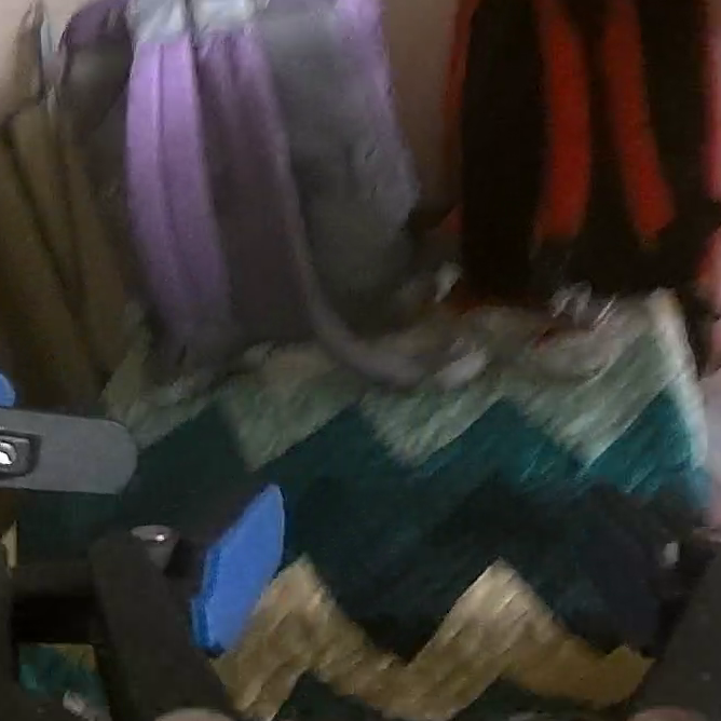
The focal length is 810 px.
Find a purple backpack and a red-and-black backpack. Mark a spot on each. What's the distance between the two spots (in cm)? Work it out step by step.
Purple backpack: pixel (226, 105), depth ≈ 63.1 cm
Red-and-black backpack: pixel (580, 100), depth ≈ 72.7 cm
Offset in the image plane ≈ 30.9 cm
Depth offset = 72.7 − 63.1 = 9.6 cm
Straight-line distance = √(offset in the image plane² + depth offset²) = √(30.9² + 9.6²) = 32.4 cm
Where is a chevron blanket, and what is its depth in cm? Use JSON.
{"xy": [478, 544], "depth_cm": 55.5}
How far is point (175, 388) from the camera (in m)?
0.772
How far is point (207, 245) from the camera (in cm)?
66.1
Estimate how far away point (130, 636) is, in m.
0.069
